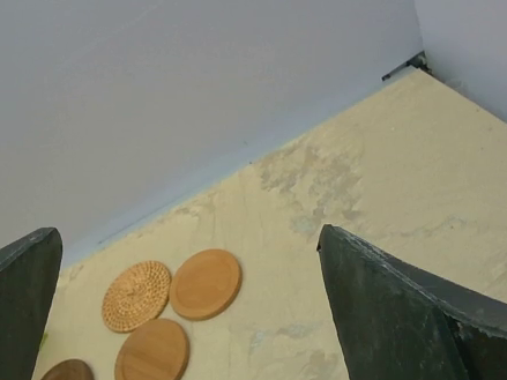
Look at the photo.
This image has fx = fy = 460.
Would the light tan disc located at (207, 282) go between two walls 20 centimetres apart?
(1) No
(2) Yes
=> 2
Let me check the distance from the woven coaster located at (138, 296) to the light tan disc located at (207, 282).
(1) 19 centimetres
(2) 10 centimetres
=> 2
